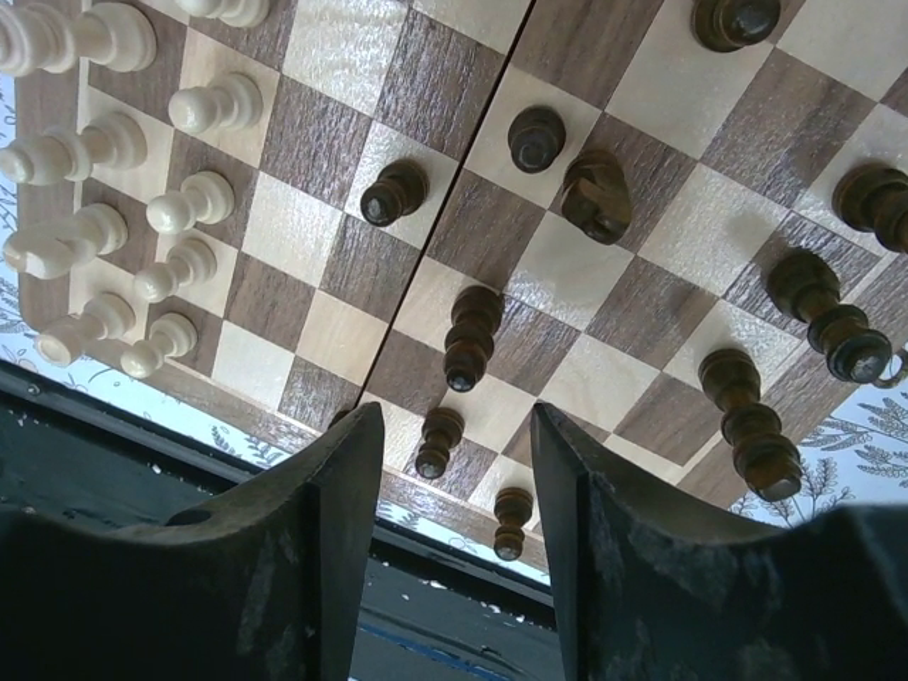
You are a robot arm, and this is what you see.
Relative to the taller dark chessman at <802, 284>, is steering to the right a move toward or away from it? Answer: Toward
From the point of view of a person staring straight into this camera, is the taller dark chessman at <802, 284> toward their left or right? Answer: Left
If only the left half of the picture were kept, would the pale cream chessmen at <43, 251> be cropped out? Answer: No
